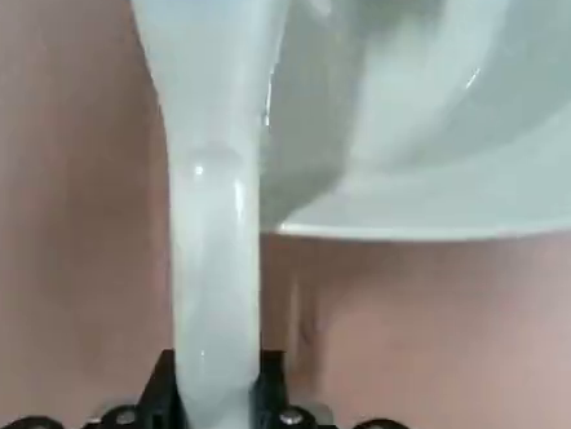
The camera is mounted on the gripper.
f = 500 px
Question: What is the distance between the camera and the spot at pixel (512, 111)?
Answer: Its depth is about 177mm.

Question: What is the distance between the camera and the spot at pixel (7, 153)?
Answer: Its depth is about 158mm.

Question: What is the distance between the camera and the spot at pixel (531, 30)?
Answer: Its depth is about 170mm.

